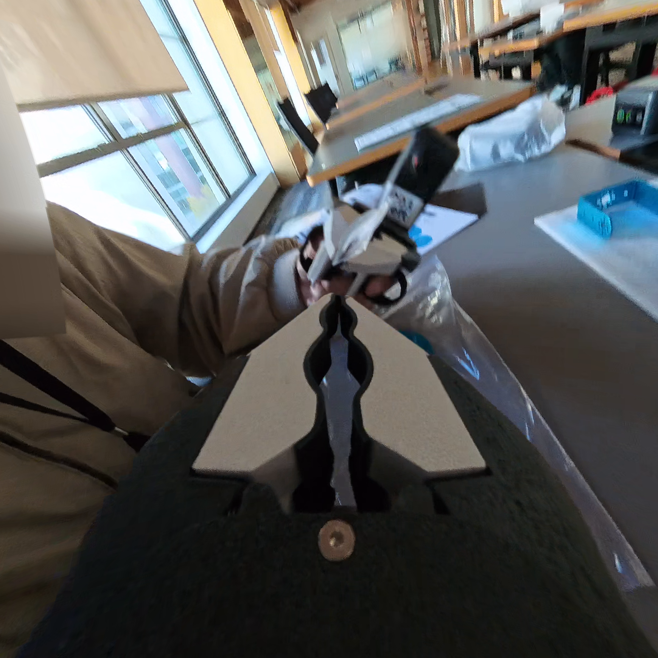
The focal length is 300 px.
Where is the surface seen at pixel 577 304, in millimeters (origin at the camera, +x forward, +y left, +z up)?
(264, -225, 22)

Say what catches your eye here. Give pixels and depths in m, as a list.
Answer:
- grey table [568,321]: 0.256 m

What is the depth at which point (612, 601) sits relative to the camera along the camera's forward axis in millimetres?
44

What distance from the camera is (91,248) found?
0.38m

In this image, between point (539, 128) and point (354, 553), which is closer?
point (354, 553)

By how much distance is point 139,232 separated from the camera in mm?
2475

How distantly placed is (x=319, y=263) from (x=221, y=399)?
0.524 feet

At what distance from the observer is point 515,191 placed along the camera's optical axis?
1.499 ft

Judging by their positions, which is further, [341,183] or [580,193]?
[341,183]

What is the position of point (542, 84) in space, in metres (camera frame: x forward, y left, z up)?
(2.894, -2.106, 2.397)

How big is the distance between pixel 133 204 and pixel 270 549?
10.015ft

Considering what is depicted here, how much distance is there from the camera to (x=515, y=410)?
0.22 m

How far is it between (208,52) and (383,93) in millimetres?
2937

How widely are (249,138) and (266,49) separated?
1.53m

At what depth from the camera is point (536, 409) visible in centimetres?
21.4

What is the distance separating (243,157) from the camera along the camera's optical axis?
179.38 inches

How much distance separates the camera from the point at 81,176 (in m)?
2.13

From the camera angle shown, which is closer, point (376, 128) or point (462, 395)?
point (462, 395)
